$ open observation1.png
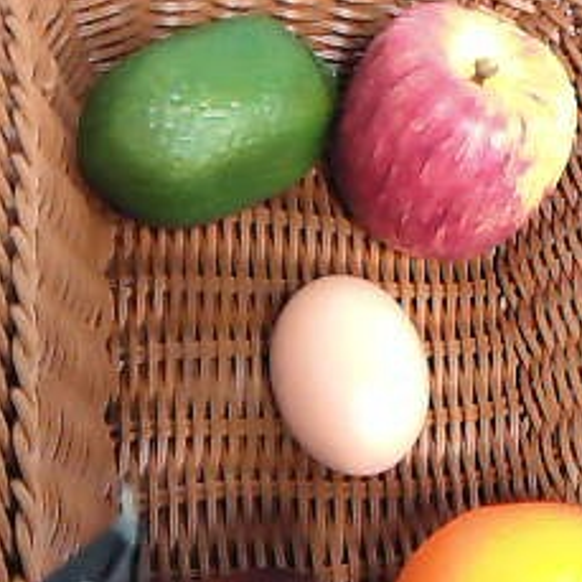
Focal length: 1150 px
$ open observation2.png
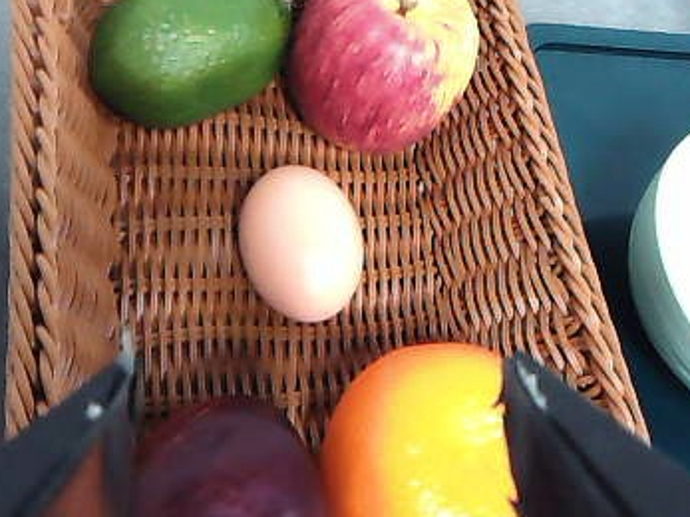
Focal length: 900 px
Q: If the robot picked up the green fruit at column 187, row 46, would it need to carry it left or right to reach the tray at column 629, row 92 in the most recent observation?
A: right
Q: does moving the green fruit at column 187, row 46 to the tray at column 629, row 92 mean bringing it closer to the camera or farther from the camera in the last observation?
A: farther
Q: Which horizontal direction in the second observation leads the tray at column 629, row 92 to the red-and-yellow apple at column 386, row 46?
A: left
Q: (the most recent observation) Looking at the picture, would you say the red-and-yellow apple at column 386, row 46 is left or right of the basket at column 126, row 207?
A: right
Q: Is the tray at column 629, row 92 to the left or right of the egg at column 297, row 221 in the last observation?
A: right
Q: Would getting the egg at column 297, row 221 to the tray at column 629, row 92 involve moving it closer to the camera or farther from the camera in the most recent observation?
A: farther
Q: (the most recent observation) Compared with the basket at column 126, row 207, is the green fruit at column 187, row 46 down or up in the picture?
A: up
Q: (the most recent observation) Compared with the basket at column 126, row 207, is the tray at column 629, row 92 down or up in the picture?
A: up
